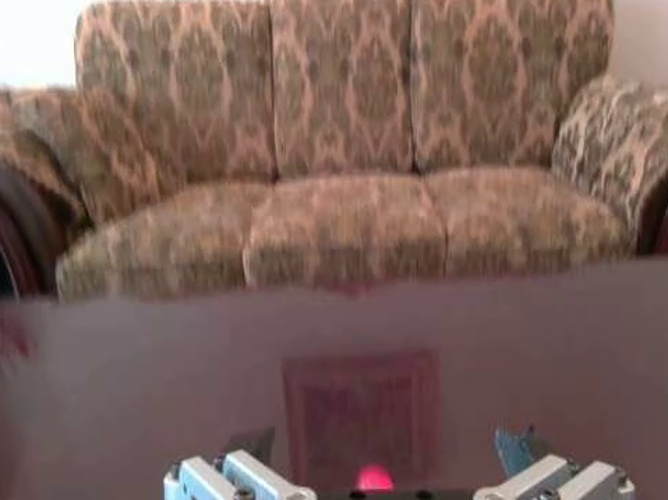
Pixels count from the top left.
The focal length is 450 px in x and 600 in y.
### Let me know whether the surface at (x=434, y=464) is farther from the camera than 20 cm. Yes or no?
yes

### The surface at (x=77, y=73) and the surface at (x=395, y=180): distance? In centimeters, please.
approx. 122 cm

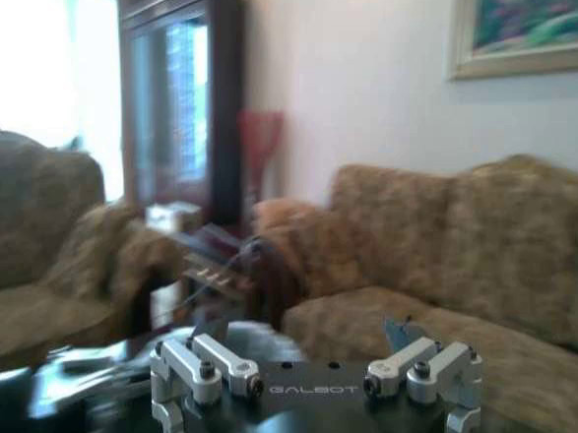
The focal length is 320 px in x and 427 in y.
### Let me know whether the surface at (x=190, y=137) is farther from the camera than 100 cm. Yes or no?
yes

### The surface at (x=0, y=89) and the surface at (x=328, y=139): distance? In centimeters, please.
approx. 316 cm

